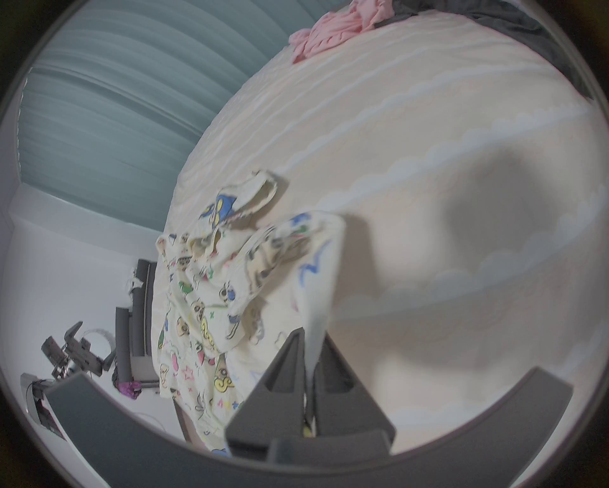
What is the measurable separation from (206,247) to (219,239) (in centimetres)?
2.9

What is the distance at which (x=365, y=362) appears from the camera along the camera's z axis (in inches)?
3.33

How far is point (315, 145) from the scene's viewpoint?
0.512 feet

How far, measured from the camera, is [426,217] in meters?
0.083

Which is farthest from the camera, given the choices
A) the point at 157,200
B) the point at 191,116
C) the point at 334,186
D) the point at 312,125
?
the point at 157,200

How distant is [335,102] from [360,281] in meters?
0.200

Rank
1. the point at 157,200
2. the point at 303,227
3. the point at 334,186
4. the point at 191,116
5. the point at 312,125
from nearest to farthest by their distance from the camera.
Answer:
the point at 303,227
the point at 334,186
the point at 312,125
the point at 191,116
the point at 157,200

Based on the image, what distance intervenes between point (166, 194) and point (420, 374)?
222.9 centimetres

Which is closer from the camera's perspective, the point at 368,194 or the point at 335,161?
the point at 368,194

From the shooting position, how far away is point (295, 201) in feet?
0.499

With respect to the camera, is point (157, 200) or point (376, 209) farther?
point (157, 200)

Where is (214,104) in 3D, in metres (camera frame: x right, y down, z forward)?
(-0.680, -1.055, 0.909)

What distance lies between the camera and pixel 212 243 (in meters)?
0.170

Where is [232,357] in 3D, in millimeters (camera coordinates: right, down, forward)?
(-74, 118, 142)

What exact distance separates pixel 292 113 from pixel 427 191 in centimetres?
22.4

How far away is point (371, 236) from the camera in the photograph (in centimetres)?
10.2

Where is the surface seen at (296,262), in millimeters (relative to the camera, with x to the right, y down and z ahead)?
(-5, 13, 114)

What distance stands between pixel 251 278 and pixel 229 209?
9.2cm

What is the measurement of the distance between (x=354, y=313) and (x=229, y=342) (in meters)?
0.116

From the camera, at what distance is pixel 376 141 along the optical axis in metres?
0.113

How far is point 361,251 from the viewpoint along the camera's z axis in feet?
0.343

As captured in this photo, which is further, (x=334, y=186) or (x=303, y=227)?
(x=334, y=186)

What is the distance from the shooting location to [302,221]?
0.308 feet
